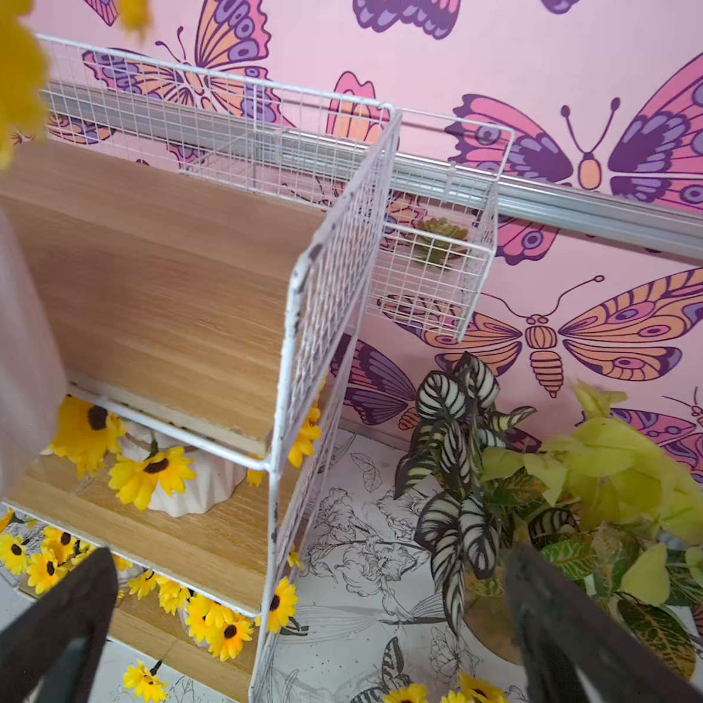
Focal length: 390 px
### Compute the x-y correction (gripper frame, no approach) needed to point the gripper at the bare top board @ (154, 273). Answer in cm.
Move the gripper 8 cm left and 3 cm up.

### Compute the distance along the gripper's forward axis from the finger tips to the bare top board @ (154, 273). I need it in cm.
13 cm.

